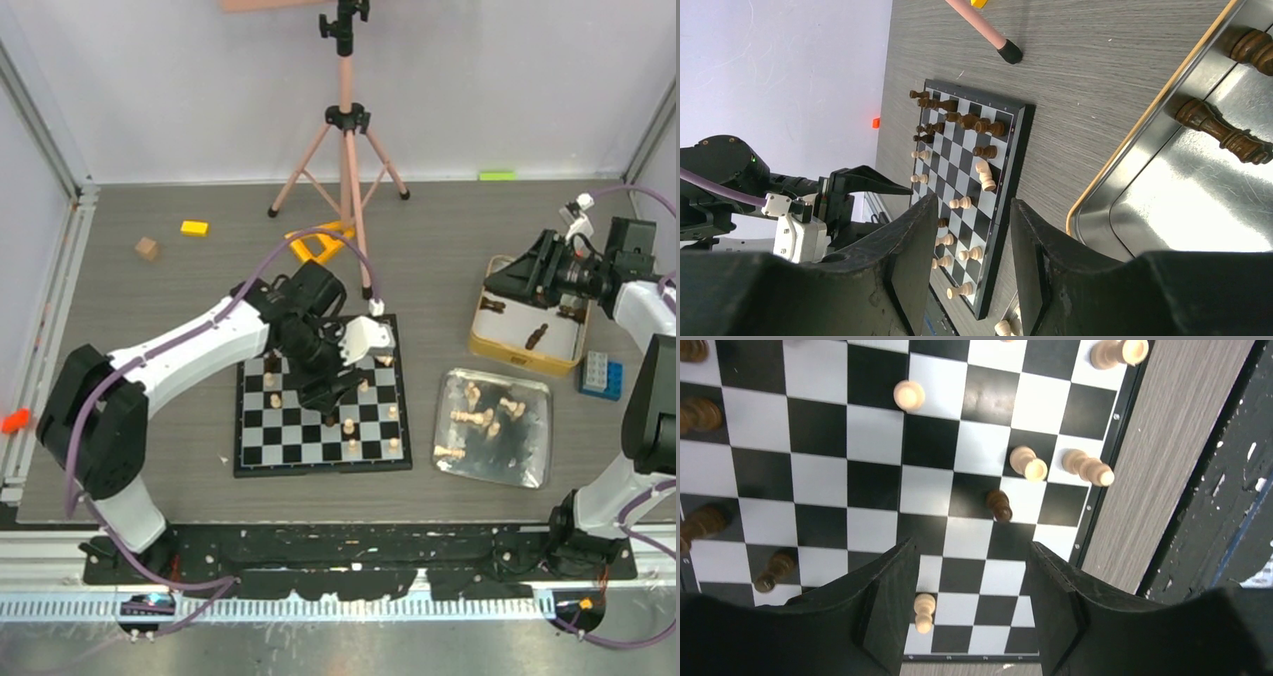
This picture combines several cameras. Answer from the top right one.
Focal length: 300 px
**Question:** I'd like the distance from the camera to the spot at pixel <935, 145>.
[1] 0.748 meters
[2] 0.499 meters
**Answer:** [2]

**Question:** Depth of the spot at pixel <1141, 258> from the viewer?
[1] 0.036 meters
[2] 0.054 meters
[3] 0.082 meters
**Answer:** [1]

**Question:** How far away from the viewer does the board at <1008, 168> sit?
[1] 0.341 meters
[2] 0.214 meters
[3] 0.542 meters
**Answer:** [1]

